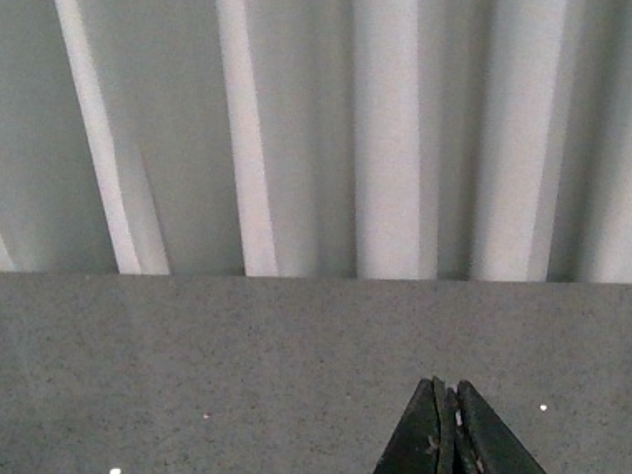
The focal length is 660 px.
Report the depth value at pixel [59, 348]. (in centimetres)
55.2 centimetres

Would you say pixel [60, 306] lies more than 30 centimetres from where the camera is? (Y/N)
Y

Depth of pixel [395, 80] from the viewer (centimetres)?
51.7 centimetres

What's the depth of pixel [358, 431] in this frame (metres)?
0.447 metres

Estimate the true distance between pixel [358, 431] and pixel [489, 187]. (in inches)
9.8 inches

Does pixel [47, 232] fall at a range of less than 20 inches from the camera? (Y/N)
N

